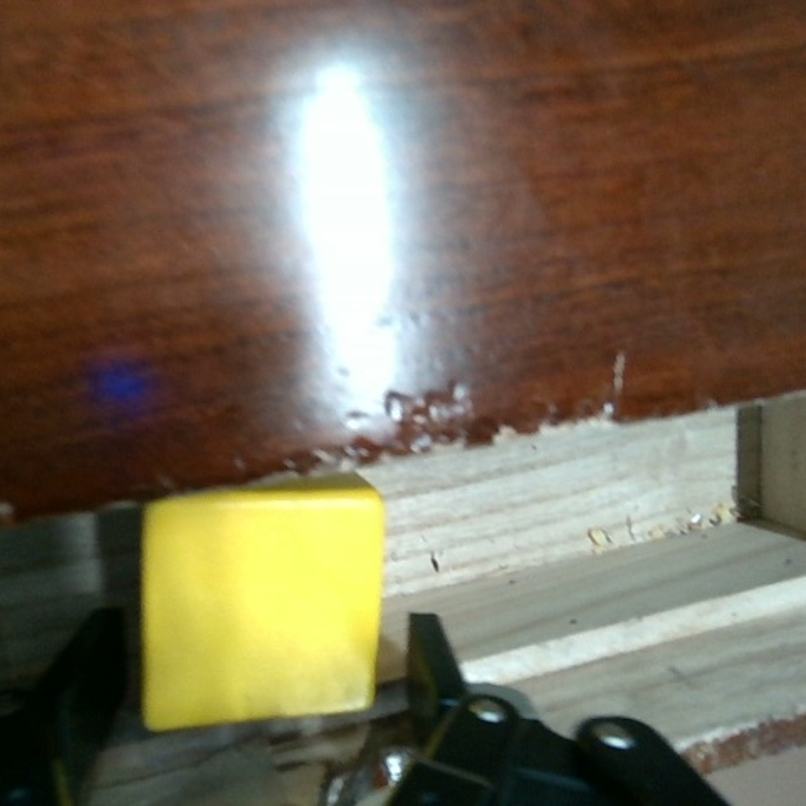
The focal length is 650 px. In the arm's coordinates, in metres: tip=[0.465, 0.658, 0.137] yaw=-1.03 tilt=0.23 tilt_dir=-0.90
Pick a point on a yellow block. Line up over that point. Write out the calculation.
Yellow block: at (262, 583)
Spot straight below the gripper: (270, 642)
Gap right in the image ≈ -0.006 m
Gap up in the image ≈ 0.027 m
Image right, in the arm's axes = (cos(yaw), sin(yaw)) = (cos(-1.03), sin(-1.03)) = (0.515, -0.857)
Image up, in the arm's axes = (-sin(yaw), cos(yaw)) = (0.857, 0.515)
Move = gap right · image right + gap up · image up = -0.006 · (0.515, -0.857) + 0.027 · (0.857, 0.515) = (0.020, 0.019) m
Goal = tip + move = (0.465, 0.658) + (0.020, 0.019) = (0.485, 0.677) m
Length of the move = √(0.020² + 0.019²) = 0.028 m
Lined up before moving (within 0.02 m)? 0.028 ≥ 0.02, so no
